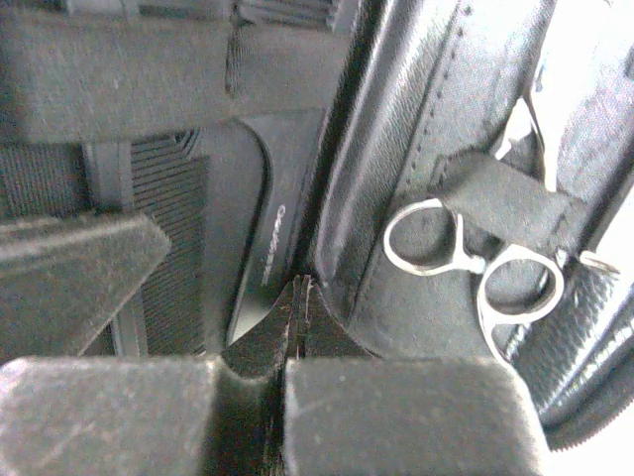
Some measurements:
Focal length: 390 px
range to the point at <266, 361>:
0.077 m
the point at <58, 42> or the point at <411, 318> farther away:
the point at <411, 318>
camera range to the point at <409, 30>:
0.110 m
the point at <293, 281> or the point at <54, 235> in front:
the point at <54, 235>
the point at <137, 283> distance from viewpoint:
0.078 m
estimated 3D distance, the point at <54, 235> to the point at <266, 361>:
0.043 m
